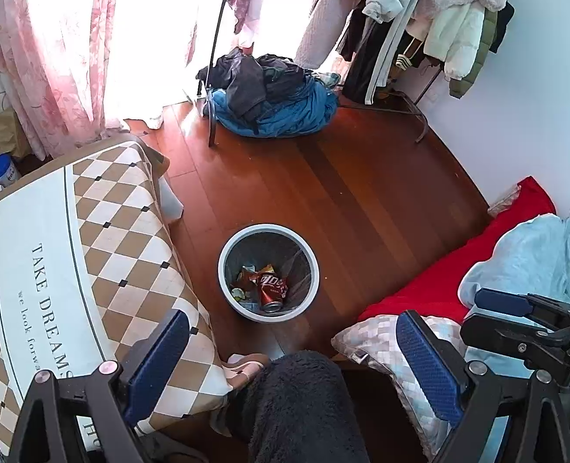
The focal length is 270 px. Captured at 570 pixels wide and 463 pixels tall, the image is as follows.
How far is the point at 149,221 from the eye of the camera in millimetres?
440

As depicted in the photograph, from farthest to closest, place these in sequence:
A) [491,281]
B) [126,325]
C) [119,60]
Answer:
1. [119,60]
2. [491,281]
3. [126,325]

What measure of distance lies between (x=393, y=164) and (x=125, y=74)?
140.8cm

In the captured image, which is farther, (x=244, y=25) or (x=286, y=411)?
(x=244, y=25)

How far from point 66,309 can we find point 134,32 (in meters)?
0.929

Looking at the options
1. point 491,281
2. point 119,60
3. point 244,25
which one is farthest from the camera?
point 244,25

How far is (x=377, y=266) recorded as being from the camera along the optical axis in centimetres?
105.2

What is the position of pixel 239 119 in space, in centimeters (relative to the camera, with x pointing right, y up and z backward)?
(-19.2, 46.4, -103.3)

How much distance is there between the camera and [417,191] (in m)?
1.342

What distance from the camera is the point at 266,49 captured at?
108.9 cm

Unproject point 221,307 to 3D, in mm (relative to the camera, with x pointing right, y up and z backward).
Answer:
(-207, -247, -828)

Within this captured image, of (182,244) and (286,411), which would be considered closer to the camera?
(286,411)

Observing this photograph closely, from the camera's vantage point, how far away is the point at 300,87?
103.6 centimetres

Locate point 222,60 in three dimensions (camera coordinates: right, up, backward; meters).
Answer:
(-0.295, 0.802, -1.043)

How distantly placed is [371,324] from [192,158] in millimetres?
933

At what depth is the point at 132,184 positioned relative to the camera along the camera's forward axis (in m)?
0.463

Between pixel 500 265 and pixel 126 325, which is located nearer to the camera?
pixel 126 325

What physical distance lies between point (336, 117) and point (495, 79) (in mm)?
1087

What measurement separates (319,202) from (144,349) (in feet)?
3.513

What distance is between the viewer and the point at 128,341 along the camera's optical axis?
34.2cm

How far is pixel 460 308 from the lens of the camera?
18.71 inches

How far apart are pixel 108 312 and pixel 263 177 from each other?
0.861m

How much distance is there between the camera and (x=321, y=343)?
2.795 feet
